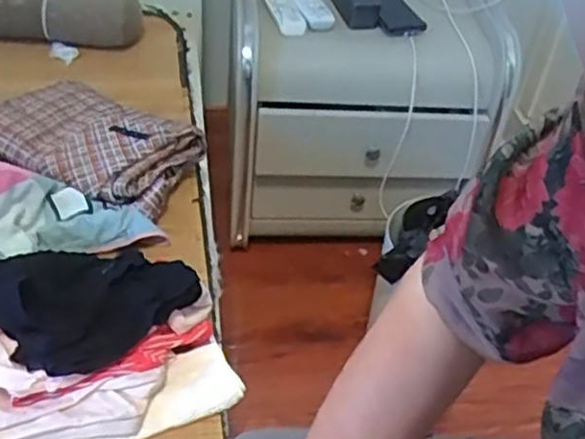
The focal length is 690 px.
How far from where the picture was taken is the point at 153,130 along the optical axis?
0.863 metres

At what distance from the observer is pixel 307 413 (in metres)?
1.086

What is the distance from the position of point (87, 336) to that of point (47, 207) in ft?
0.779

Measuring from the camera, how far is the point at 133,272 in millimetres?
661

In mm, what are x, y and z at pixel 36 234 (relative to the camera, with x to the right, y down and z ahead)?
(-284, 17, 768)

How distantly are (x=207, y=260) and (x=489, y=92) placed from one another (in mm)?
653

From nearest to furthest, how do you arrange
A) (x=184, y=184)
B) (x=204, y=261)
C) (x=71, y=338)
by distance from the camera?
(x=71, y=338) < (x=204, y=261) < (x=184, y=184)

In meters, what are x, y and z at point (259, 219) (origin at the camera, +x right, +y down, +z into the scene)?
(-0.064, 0.000, 1.350)

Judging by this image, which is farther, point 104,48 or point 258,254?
point 258,254

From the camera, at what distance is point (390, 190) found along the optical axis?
127.2cm

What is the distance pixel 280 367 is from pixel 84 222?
537mm

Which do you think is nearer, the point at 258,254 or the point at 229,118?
the point at 258,254

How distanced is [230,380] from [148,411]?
3.27 inches

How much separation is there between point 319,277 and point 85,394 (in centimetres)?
79.7

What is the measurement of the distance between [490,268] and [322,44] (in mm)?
889

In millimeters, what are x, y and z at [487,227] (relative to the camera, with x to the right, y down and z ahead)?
(105, 4, 370)

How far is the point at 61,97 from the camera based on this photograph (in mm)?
925

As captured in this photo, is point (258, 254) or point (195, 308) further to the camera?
point (258, 254)

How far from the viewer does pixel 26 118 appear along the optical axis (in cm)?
87.3

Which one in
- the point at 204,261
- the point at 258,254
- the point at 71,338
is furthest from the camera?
the point at 258,254

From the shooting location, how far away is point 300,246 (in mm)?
1400

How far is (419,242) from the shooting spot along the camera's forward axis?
1067mm

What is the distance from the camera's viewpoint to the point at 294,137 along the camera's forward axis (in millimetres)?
1190
